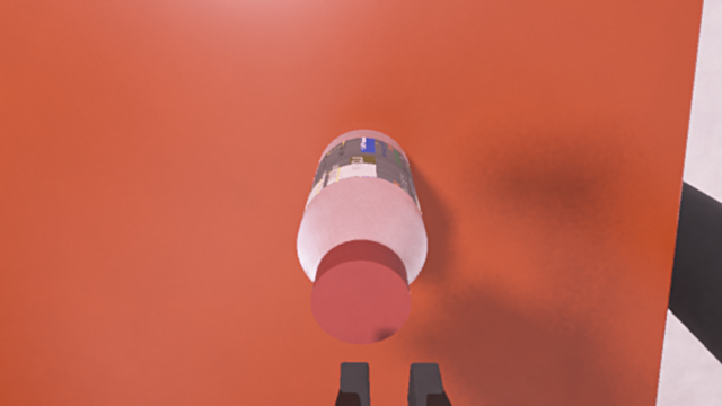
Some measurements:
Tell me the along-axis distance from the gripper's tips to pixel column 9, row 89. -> Roughly 14.8 centimeters.
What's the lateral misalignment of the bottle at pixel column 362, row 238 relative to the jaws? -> 0.6 centimeters left.
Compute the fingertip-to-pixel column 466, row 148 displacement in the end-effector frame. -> 4.8 centimeters right, 1.3 centimeters up, 14.1 centimeters forward.
